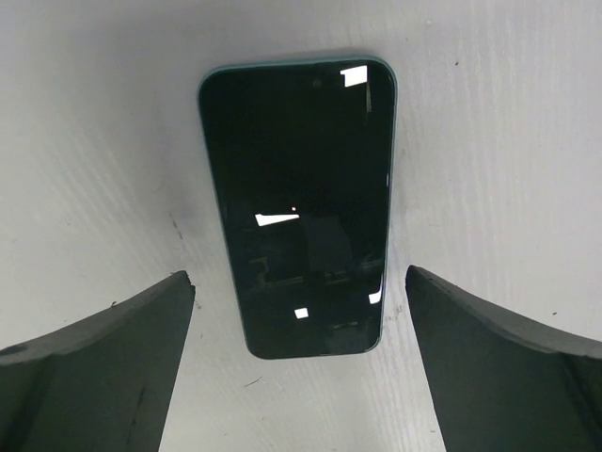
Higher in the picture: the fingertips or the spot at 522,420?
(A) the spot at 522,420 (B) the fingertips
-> (B) the fingertips
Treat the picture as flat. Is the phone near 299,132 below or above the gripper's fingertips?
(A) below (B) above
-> (B) above
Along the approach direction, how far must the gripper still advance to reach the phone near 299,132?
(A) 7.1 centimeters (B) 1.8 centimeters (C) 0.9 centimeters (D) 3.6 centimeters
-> (D) 3.6 centimeters
